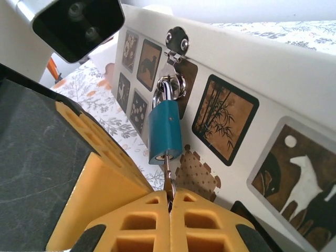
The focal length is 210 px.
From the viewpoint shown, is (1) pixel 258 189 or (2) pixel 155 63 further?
(2) pixel 155 63

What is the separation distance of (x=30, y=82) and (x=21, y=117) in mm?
33

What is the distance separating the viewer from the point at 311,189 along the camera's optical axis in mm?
55

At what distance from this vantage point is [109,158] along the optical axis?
0.087m

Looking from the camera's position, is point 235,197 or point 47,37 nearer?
point 235,197

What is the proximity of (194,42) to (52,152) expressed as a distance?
75 mm

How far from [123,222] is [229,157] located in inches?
1.82

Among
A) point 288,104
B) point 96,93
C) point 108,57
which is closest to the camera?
point 288,104

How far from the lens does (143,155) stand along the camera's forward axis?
0.287 meters

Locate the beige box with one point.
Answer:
(246,68)

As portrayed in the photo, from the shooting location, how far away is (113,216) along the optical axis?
2.73 inches

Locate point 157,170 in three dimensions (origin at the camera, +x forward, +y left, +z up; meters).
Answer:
(0.260, 0.014, -0.056)

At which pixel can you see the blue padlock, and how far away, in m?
[165,131], 0.095 m

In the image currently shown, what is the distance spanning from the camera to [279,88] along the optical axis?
0.206 feet

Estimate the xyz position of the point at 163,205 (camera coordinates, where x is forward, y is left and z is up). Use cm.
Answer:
(7.5, 0.2, -2.9)

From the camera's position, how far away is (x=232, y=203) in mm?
79

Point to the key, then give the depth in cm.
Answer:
(168, 170), 9.3 cm

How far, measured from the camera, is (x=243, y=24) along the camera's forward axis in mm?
453

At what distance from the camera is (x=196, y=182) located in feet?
0.307

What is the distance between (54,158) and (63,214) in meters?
0.019
